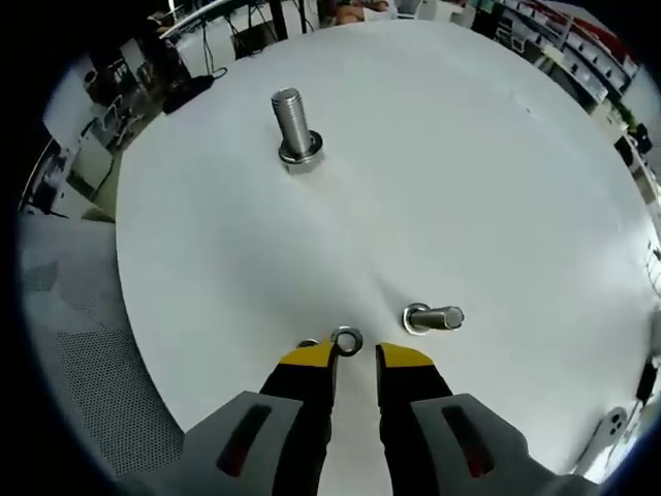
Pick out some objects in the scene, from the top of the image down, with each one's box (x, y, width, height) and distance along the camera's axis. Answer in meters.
silver metal bolt: [272, 88, 50, 86]; 0.148 m
silver metal bolt: [402, 303, 63, 33]; 0.105 m

